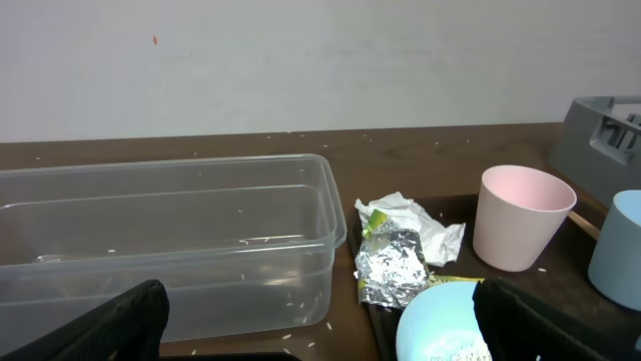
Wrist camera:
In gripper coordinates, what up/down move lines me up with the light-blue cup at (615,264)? 106 millimetres down
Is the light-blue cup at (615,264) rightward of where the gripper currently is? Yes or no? yes
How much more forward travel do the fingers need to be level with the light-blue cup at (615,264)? about 138 millimetres
